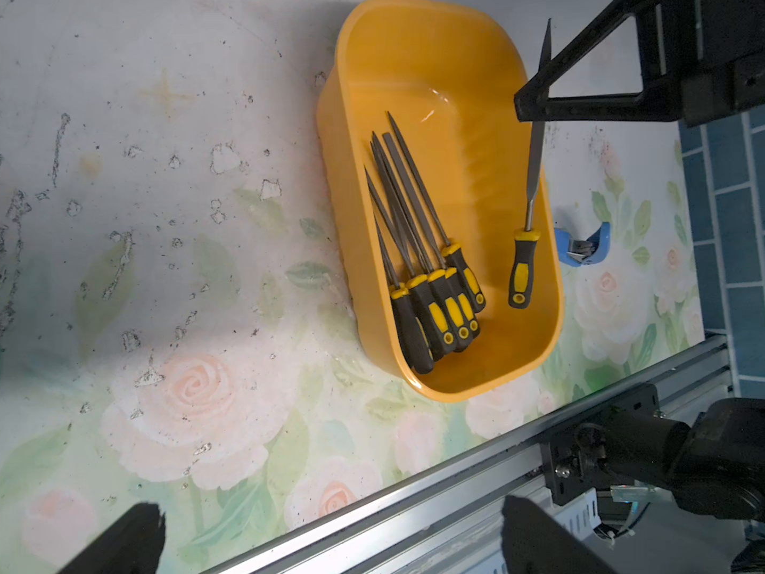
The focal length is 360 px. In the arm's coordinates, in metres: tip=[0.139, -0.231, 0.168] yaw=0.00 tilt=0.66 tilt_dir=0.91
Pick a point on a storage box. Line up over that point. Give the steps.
Storage box: at (428, 60)
Going straight down, the gripper lands at: (230, 387)
Gap right in the image ≈ 0.140 m
Gap up in the image ≈ 0.226 m
Image right, in the arm's axes = (cos(yaw), sin(yaw)) = (cos(0.00), sin(0.00)) = (1.000, 0.000)
Image up, in the arm's axes = (-sin(yaw), cos(yaw)) = (0.000, 1.000)
Move = gap right × image right + gap up × image up = 0.140 × (1.000, 0.000) + 0.226 × (0.000, 1.000) = (0.140, 0.226) m
New position = tip + move = (0.139, -0.231) + (0.140, 0.226) = (0.279, -0.005) m
Length of the move = √(0.140² + 0.226²) = 0.266 m
Lined up before the move (within 0.02 m)? 0.266 ≥ 0.02, so no
